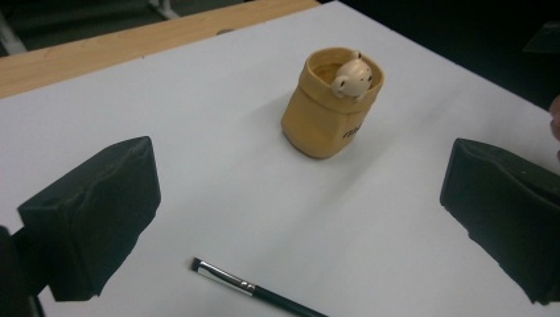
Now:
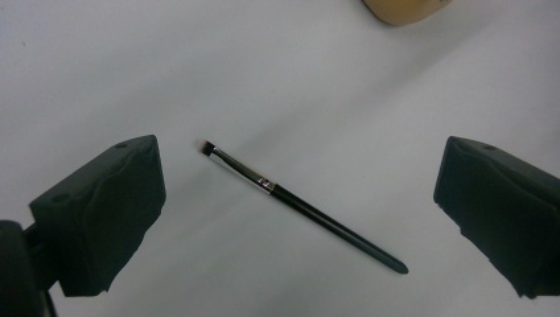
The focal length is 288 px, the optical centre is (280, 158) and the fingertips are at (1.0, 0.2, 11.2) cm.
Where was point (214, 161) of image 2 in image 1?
[202, 275]
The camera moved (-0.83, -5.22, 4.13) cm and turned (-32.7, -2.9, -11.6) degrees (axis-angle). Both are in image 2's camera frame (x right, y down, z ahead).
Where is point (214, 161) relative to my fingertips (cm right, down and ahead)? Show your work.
In image 1: (202, 275)
Lens distortion: small
Corrected for the turn = (202, 275) rotated by (32.7, 2.9, 11.6) degrees = (217, 89)
Disparity in y = 89 - 161 = -72 px
Pixels from centre = 89 - 158 = -69 px
Depth = (focal length * move down - pixels from centre * move ahead) / disparity = (288 * (-5.22) - (-69) * 4.13) / (-72) = (-1503.36 - (-284.97)) / (-72) = -1218.39 / (-72) = 16.9 cm
Right of the camera = (x - centre x) * depth / focal length = (214 - 280) * 16.9 / 288 = -3.9 cm
Down from the camera = (y - centre y) * depth / focal length = (161 - 158) * 16.9 / 288 = 0.2 cm
Offset = (right, down, depth) - fingertips = (-3.9, 0.2, 16.9) - (1.0, 0.2, 11.2) = (-4.9, 0.0, 5.7) cm
Would closing now pinch that exact spot? no
